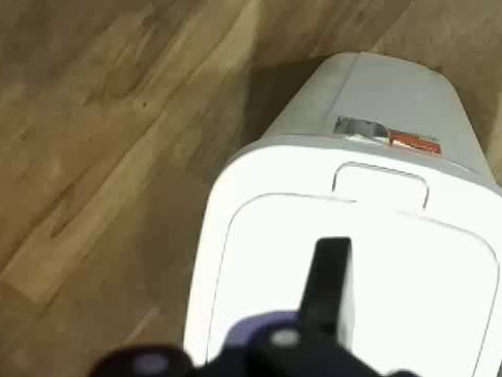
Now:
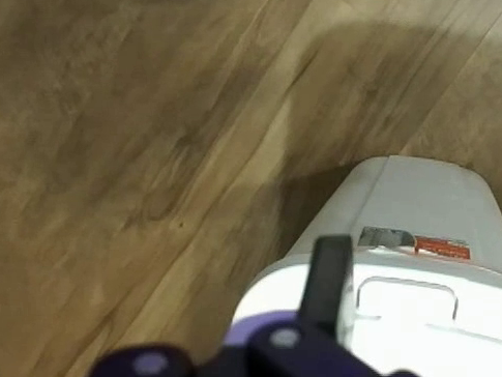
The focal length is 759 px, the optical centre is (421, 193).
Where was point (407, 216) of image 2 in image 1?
[380, 110]
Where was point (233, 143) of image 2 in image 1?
[202, 25]
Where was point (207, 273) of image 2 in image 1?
[169, 156]
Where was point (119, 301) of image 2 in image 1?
[77, 177]
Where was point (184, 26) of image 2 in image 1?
out of view
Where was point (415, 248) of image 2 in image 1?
[389, 139]
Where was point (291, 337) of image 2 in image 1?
on the gripper
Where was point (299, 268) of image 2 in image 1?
[279, 148]
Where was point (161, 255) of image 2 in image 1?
[123, 134]
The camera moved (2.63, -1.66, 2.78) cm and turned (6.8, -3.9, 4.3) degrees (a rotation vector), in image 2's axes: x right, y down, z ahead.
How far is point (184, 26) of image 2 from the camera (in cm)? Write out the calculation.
Match in image 1: out of view, so can't triangulate
Depth by eye ≈ 119.1 cm
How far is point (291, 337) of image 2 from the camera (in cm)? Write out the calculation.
Match in image 1: it moves with the camera, so can't triangulate
Depth by eye ≈ 11.5 cm
